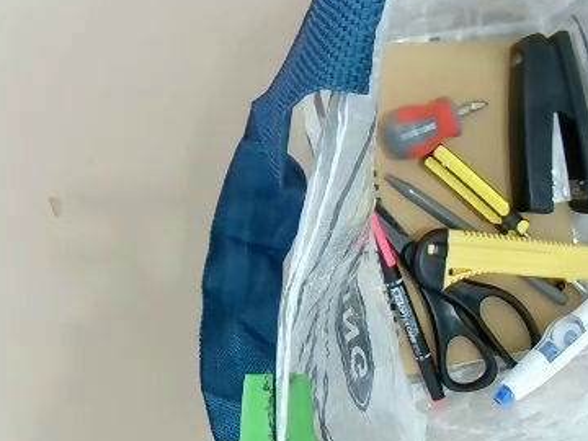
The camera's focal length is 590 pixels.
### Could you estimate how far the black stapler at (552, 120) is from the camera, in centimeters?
Roughly 34.0 cm

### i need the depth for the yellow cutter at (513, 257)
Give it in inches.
Roughly 13.3 in

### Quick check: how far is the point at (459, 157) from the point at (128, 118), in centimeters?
Roughly 21.0 cm

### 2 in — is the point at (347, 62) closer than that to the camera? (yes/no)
No

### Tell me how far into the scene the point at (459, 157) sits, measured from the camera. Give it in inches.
Roughly 14.2 in

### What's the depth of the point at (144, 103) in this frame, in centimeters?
Roughly 36.5 cm

